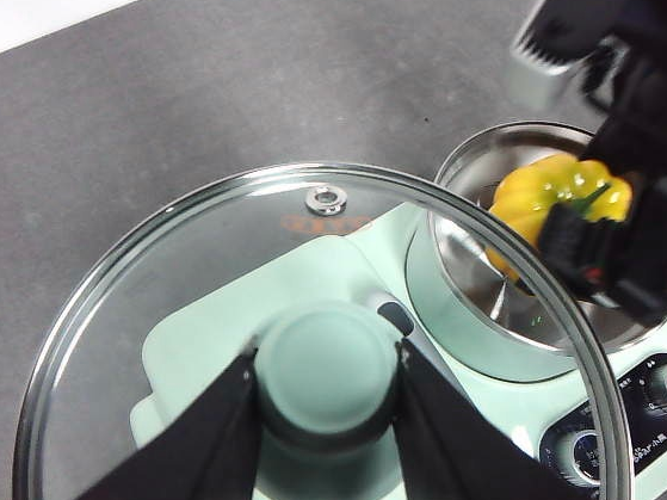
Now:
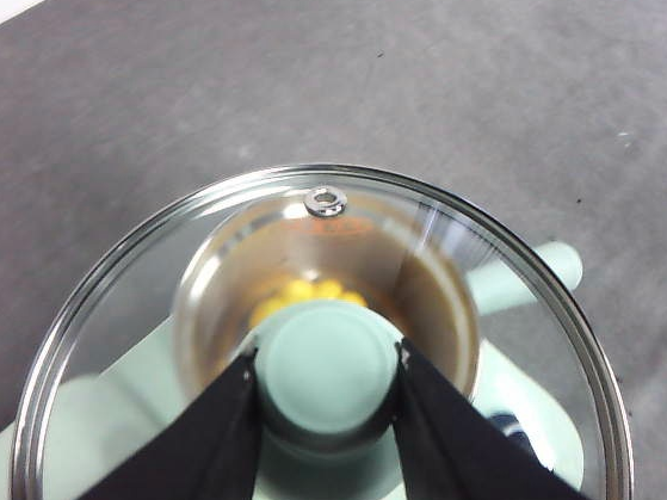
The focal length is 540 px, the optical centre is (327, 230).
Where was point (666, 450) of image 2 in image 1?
out of view
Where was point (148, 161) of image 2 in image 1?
[371, 89]
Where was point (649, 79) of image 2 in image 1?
out of view
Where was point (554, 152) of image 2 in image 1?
out of view
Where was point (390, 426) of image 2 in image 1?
on the gripper
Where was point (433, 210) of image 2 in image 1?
moved
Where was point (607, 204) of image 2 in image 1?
out of view
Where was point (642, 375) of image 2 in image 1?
out of view
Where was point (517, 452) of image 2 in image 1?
on the gripper
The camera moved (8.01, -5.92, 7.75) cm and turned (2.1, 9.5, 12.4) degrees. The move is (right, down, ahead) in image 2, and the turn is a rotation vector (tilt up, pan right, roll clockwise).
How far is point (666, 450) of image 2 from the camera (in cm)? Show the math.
In image 1: out of view, so can't triangulate
Depth ≈ 39.5 cm
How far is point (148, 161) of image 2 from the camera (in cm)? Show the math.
In image 1: (371, 89)
Lens distortion: small
Without the rotation = (371, 89) rotated by (-2.1, -9.5, -12.4) degrees = (253, 113)
Parallax in x = 253 − 148 = 105 px
Pixels from centre = 253 − 327 = -74 px
Depth = (focal length × move right − pixels from centre × move ahead) / parallax = (540 × 8.01 − (-74) × 7.75) / 105 = (4325.4 − (-573.5)) / 105 = 4898.9 / 105 = 46.7 cm
